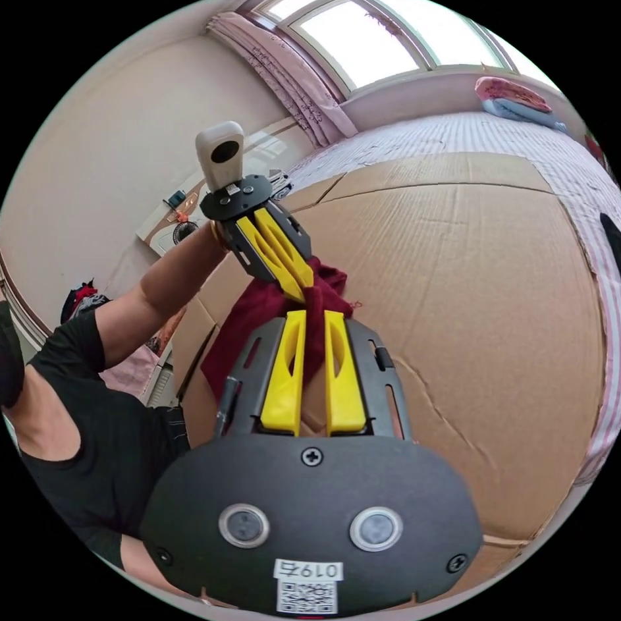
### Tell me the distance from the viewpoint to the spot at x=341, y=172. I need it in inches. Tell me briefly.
The spot at x=341, y=172 is at a depth of 39.1 in.

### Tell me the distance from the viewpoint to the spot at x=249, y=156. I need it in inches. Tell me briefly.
The spot at x=249, y=156 is at a depth of 69.5 in.

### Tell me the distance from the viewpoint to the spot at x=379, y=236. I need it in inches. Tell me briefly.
The spot at x=379, y=236 is at a depth of 14.9 in.

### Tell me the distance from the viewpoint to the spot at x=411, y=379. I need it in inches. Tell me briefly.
The spot at x=411, y=379 is at a depth of 7.5 in.

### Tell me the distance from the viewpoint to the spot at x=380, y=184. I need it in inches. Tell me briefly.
The spot at x=380, y=184 is at a depth of 21.0 in.

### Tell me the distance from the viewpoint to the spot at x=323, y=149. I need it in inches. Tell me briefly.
The spot at x=323, y=149 is at a depth of 80.3 in.

